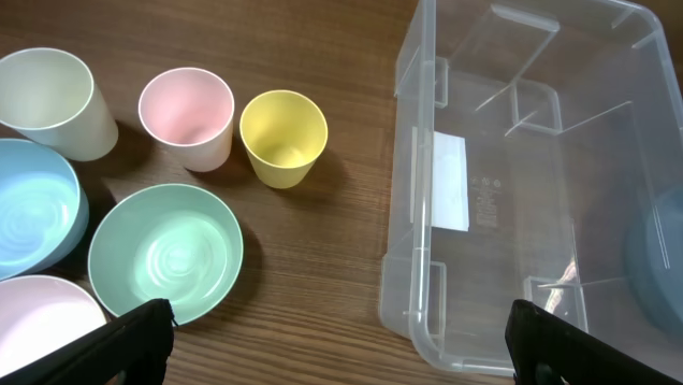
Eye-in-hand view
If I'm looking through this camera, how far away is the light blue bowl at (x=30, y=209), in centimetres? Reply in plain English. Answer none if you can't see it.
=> I'd estimate 31.5 cm.
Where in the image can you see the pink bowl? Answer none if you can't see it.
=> (x=41, y=327)
